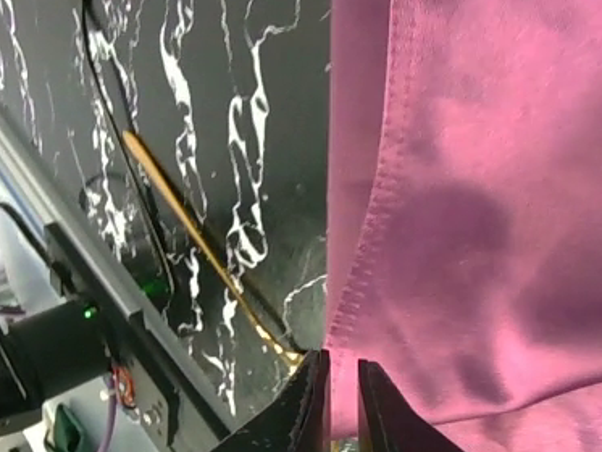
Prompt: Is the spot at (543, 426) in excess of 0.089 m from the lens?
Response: Yes.

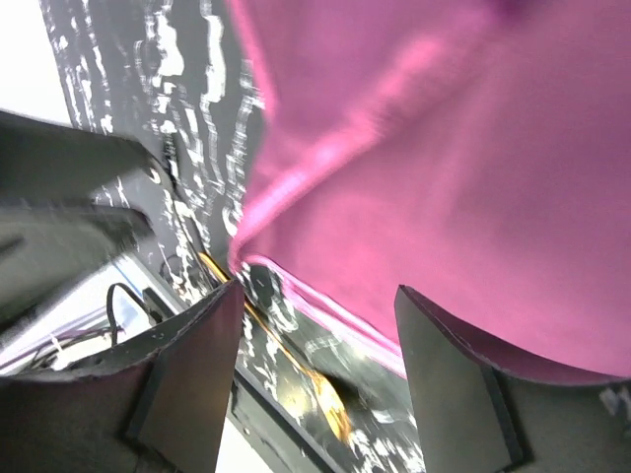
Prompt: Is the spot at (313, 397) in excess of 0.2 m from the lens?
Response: Yes.

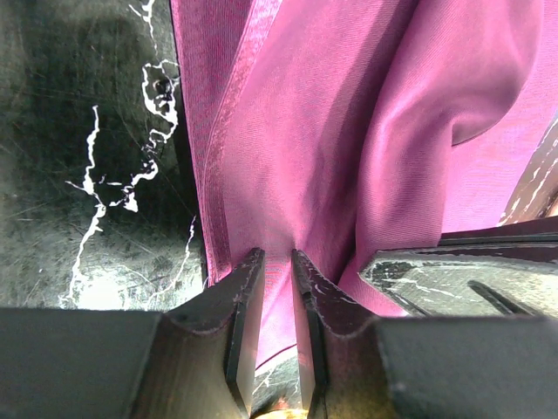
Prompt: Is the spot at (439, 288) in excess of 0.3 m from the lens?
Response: No.

